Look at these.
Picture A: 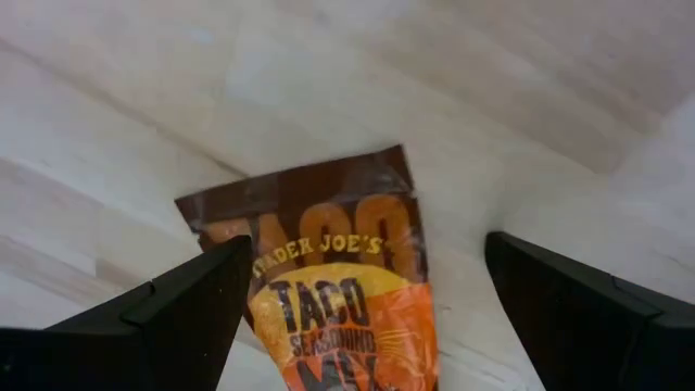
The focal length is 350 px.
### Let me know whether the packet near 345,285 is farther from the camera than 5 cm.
yes

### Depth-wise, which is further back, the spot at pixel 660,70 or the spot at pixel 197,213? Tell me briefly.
The spot at pixel 197,213 is farther.

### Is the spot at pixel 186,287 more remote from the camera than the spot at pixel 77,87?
no

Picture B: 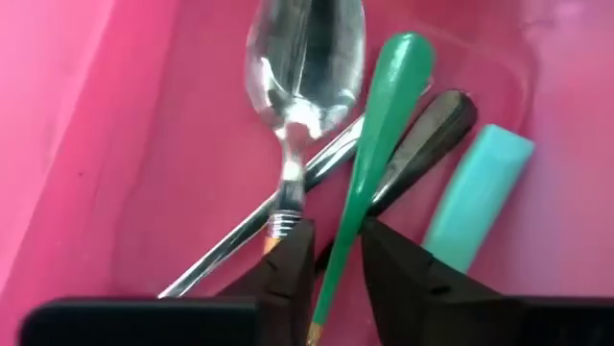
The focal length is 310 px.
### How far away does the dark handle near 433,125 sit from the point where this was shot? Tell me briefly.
Looks like 11.3 cm.

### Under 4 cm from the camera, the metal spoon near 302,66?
no

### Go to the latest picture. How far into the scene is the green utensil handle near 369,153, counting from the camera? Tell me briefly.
The green utensil handle near 369,153 sits about 10.8 cm away.

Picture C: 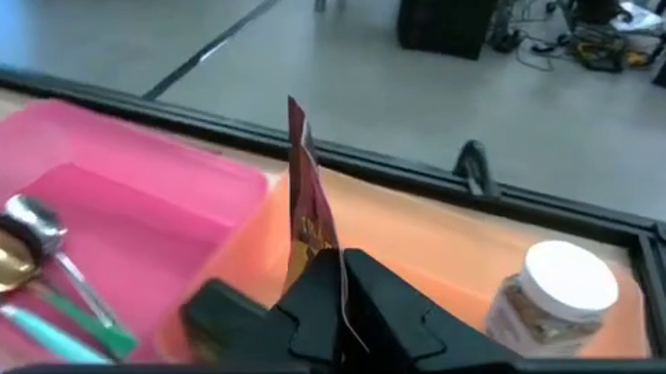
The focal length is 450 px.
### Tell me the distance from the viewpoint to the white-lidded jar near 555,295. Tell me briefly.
Maybe 23.1 cm.

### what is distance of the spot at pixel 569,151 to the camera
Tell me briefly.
Estimated at 210.8 cm.

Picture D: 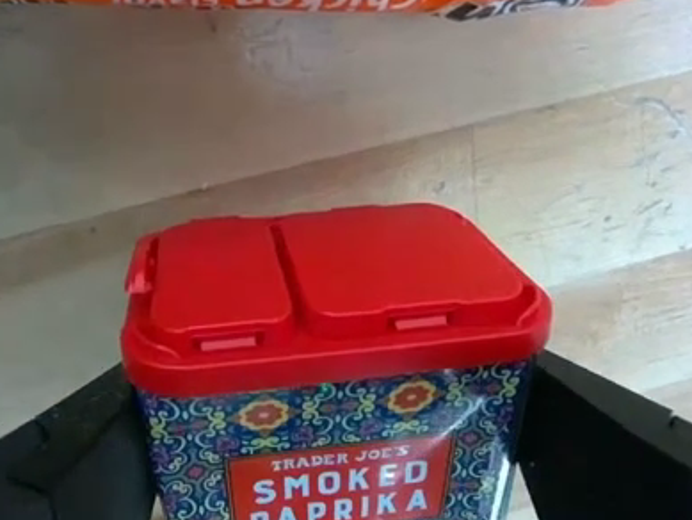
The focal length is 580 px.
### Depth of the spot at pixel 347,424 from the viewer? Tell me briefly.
Somewhere near 8.5 cm.

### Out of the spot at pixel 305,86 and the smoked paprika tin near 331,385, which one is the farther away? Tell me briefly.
The spot at pixel 305,86, it's more distant.

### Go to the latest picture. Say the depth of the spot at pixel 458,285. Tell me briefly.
It's about 8.8 cm away.

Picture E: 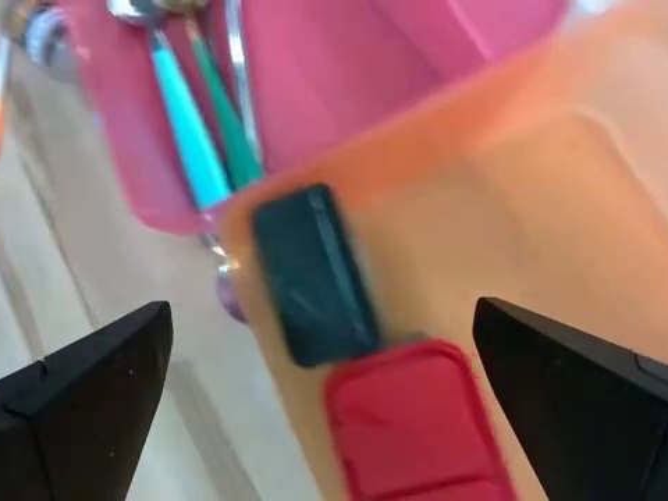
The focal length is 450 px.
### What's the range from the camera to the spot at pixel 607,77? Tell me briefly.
I'd estimate 22.2 cm.

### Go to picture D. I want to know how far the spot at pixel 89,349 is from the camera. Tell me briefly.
12.5 cm.

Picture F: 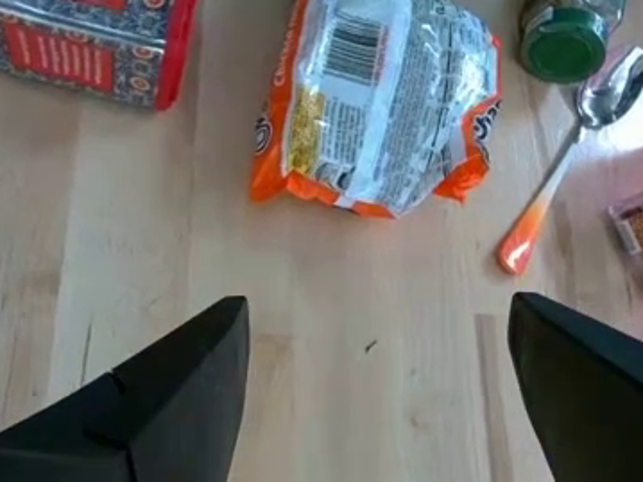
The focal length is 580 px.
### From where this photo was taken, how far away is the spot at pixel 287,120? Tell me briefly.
Estimated at 23.3 cm.

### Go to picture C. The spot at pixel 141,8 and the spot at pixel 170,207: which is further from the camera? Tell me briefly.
My answer is the spot at pixel 141,8.

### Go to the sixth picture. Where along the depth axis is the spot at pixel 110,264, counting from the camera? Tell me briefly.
Estimated at 22.4 cm.

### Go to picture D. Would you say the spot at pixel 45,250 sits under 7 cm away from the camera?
no

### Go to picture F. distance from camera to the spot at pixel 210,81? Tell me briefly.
About 26.1 cm.

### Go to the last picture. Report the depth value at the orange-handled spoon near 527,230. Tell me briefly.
I'd estimate 29.3 cm.

